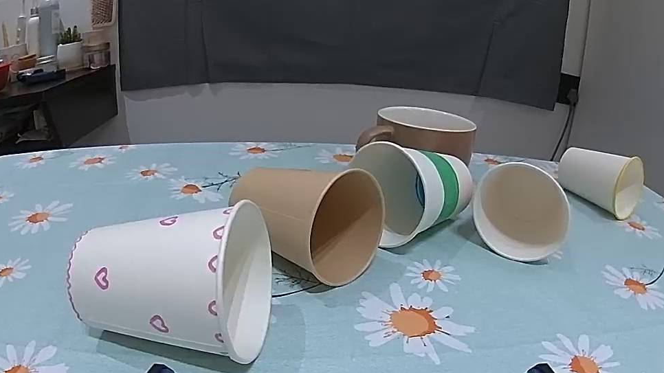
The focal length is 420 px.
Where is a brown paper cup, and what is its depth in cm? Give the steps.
Position in the image: (313, 203)
Endpoints: (306, 269), (307, 170)
Size in pixels = √((307 - 306)² + (269 - 170)²) = 99 px
True size ≈ 5.7 cm
Depth = focal length · true size / size in pixels = 420 · 5.7 / 99 = 24.2 cm
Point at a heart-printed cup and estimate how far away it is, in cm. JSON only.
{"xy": [190, 281], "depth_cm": 15.9}
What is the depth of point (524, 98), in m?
1.034
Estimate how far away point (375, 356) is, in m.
0.208
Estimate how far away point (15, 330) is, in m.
0.186
